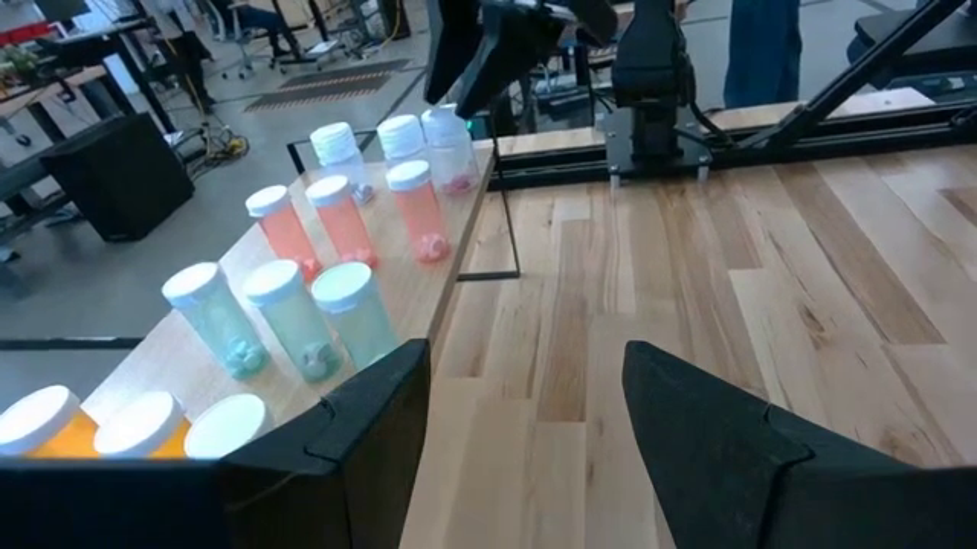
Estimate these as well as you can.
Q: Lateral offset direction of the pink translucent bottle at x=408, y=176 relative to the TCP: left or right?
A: left
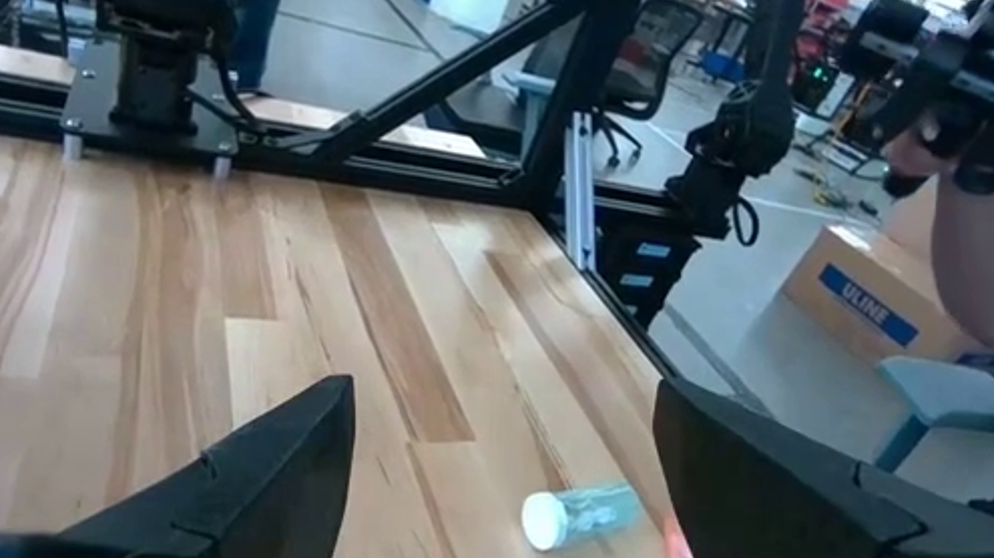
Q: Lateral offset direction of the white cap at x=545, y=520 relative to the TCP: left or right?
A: right
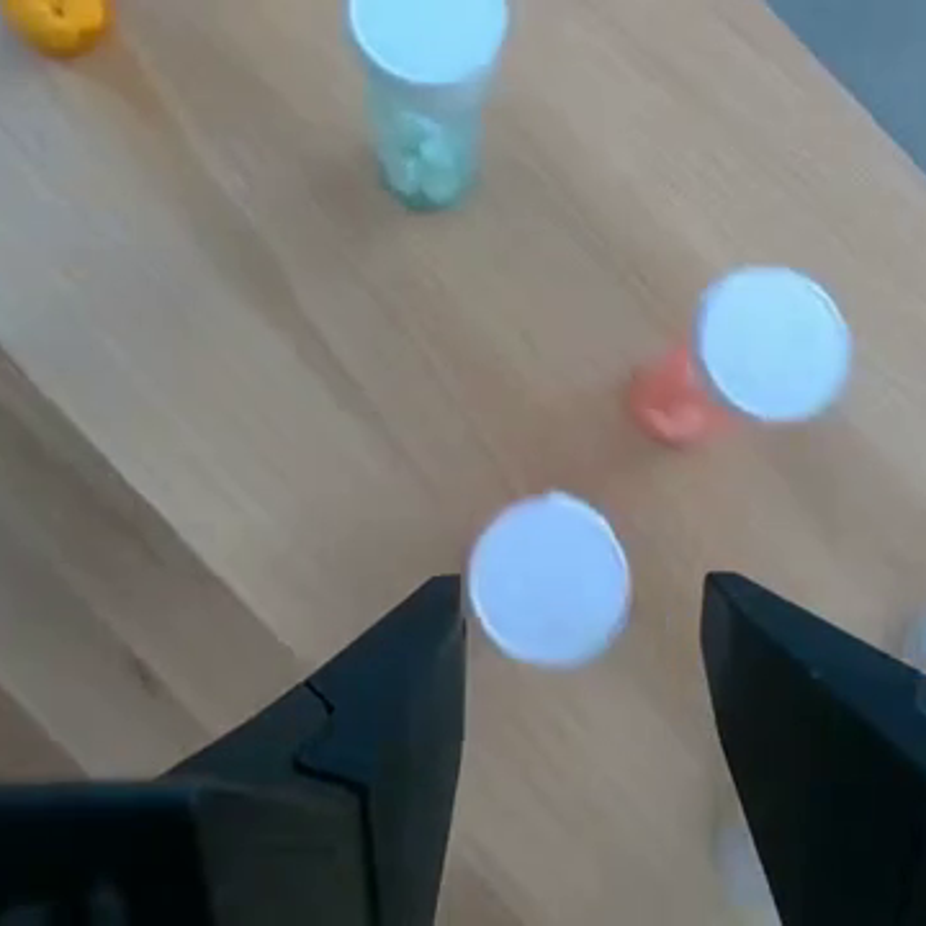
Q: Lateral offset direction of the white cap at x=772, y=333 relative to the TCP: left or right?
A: right
